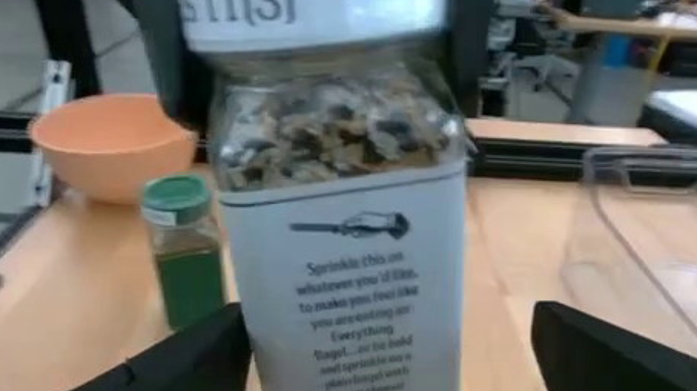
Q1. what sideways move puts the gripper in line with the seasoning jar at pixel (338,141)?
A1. left by 1 centimeter

